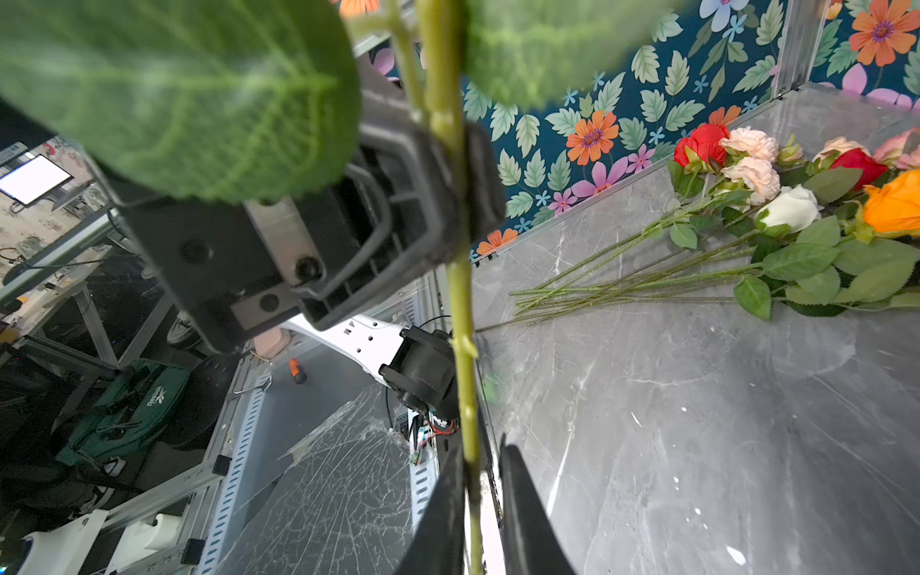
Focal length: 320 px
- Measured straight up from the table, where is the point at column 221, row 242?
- about 39.2 cm
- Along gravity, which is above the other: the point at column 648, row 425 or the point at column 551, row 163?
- the point at column 551, row 163
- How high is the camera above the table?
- about 42.1 cm
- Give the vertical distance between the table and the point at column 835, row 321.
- about 0.0 cm
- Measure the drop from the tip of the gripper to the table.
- about 32.6 cm
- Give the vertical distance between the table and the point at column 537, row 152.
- about 10.1 cm
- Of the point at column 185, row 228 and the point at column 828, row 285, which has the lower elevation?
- the point at column 828, row 285
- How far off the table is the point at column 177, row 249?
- about 39.8 cm
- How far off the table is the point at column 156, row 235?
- about 40.3 cm
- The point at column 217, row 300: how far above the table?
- about 38.1 cm
